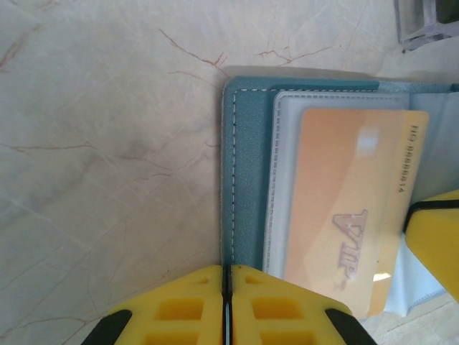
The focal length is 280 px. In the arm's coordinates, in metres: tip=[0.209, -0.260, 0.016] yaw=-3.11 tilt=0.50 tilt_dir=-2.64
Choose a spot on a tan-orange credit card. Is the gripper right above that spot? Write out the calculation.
Tan-orange credit card: pixel (351, 149)
Where the gripper would land: (224, 276)
Error right in the picture ~ 0.041 m
Error up in the picture ~ 0.042 m
Picture right, in the arm's axes = (cos(yaw), sin(yaw)) = (cos(-3.11), sin(-3.11)) = (-1.000, -0.032)
Picture up, in the arm's axes = (-sin(yaw), cos(yaw)) = (0.032, -1.000)
Move = error right * picture right + error up * picture up = 0.041 * (-1.000, -0.032) + 0.042 * (0.032, -1.000) = (-0.040, -0.043) m
New position = tip + move = (0.209, -0.260) + (-0.040, -0.043) = (0.169, -0.303) m
Length of the move = sqrt((-0.040)**2 + (-0.043)**2) = 0.059 m
Lined up (within 0.02 m)? 0.059 >= 0.02, so no
